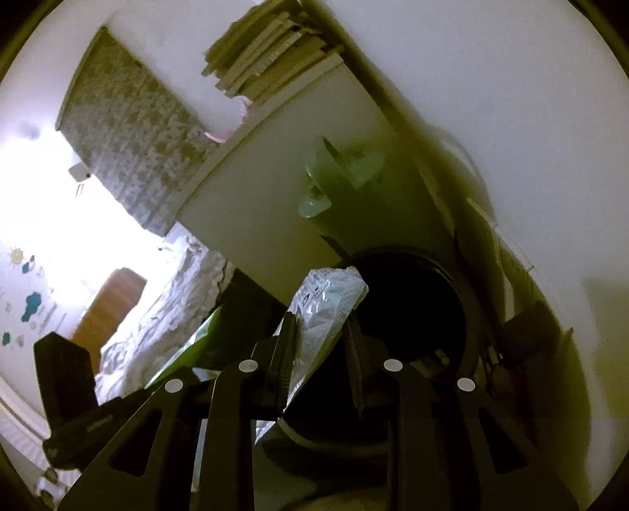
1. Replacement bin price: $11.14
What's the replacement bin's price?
$11.14
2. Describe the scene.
A tilted, wide-angle view shows a dim room with a black gripper holding a crumpled silvery wrapper near a dark round bin. Behind it are a pale cabinet with a stack of flat items on top, a bright window with a patterned shade, and rumpled bedding.
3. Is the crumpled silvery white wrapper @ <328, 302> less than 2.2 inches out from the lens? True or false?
False
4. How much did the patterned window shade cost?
The photo can't show what the shade cost.
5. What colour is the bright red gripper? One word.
Black
